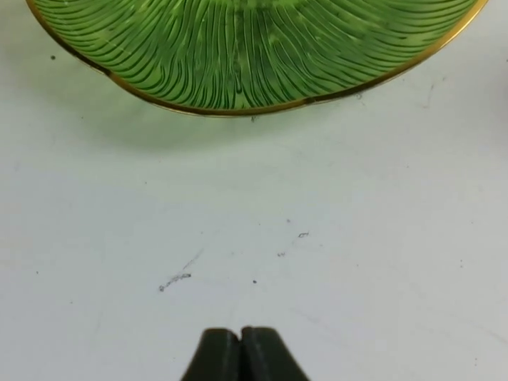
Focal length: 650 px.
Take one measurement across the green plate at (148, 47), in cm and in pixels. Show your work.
Actual size: about 18.3 cm
Edges: (43, 27), (465, 27)
Size in pixels = 465 - 43 = 422 px
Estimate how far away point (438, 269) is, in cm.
28.2
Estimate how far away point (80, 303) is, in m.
0.32
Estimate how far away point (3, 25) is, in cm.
35.8
